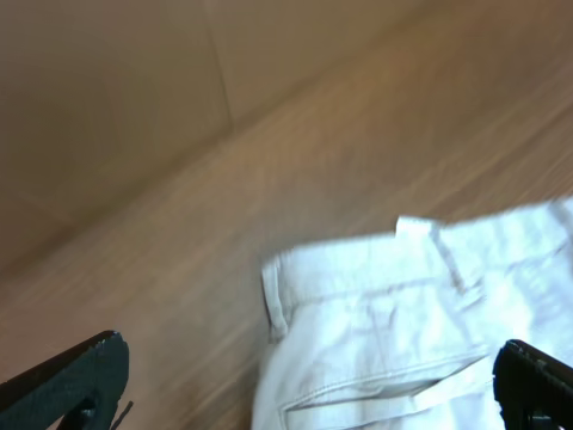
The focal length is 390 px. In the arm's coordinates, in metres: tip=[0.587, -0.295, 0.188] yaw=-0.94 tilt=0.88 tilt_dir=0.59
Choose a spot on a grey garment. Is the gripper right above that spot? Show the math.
Grey garment: pixel (560, 274)
Going straight down, the gripper lands at: (299, 378)
Error right in the image ≈ 0.201 m
Error up in the image ≈ 0.077 m
Image right, in the arm's axes = (cos(yaw), sin(yaw)) = (cos(-0.94), sin(-0.94)) = (0.590, -0.808)
Image up, in the arm's axes = (-sin(yaw), cos(yaw)) = (0.808, 0.590)
Move = error right * image right + error up * image up = 0.201 * (0.590, -0.808) + 0.077 * (0.808, 0.590) = (0.181, -0.117) m
New position = tip + move = (0.587, -0.295) + (0.181, -0.117) = (0.768, -0.412) m
Length of the move = sqrt(0.181^2 + (-0.117)^2) = 0.216 m
Lined up (within 0.02 m)? 0.216 >= 0.02, so no
